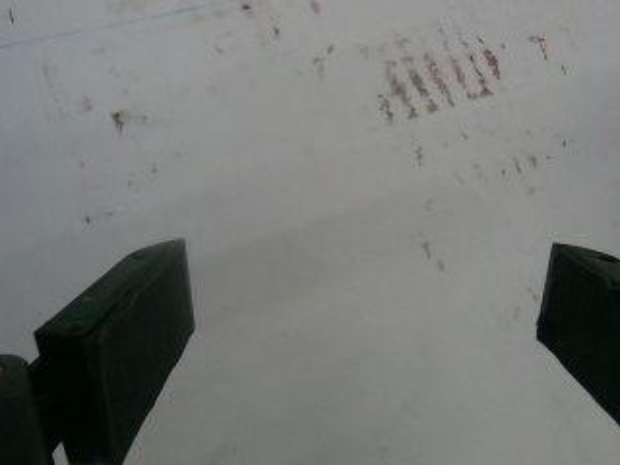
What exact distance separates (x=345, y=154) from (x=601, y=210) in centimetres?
14.1

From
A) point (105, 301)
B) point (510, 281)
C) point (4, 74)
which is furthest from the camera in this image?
point (510, 281)

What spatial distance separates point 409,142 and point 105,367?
16.7cm

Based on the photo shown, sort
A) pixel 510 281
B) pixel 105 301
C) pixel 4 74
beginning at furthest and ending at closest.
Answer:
pixel 510 281, pixel 4 74, pixel 105 301

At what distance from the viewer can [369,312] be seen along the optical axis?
0.18 metres

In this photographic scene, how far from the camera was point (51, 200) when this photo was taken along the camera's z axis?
16.5cm

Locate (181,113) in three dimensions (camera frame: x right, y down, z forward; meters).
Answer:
(-0.054, -0.050, 0.179)

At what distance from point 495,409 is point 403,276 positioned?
0.07 meters

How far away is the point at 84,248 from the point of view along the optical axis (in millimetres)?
165

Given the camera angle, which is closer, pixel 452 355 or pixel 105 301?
pixel 105 301

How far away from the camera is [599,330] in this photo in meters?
0.07

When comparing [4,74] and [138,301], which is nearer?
[138,301]

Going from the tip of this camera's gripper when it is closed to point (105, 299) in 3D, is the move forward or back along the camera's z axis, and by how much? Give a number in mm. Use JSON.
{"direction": "back", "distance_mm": 44}

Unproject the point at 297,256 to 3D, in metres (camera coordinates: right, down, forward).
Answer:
(-0.005, 0.010, 0.181)

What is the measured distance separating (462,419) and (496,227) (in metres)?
0.09

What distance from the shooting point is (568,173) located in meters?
0.21

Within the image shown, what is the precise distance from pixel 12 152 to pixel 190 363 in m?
0.11

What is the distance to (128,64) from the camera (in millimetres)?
177

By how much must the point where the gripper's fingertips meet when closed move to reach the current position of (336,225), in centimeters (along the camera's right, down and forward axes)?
(-0.1, -1.1, 7.3)

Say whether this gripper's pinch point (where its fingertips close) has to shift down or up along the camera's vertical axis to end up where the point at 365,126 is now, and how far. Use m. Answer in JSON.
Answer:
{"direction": "up", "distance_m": 0.056}

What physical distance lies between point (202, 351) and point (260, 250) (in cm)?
4.7

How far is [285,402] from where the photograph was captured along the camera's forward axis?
17.3cm

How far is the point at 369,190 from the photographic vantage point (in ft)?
0.62

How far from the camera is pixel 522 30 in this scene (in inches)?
8.60

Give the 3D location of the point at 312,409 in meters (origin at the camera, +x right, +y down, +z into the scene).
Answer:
(0.001, 0.074, 0.174)

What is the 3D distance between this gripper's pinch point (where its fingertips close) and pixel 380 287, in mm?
77

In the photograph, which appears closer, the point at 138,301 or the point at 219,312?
the point at 138,301
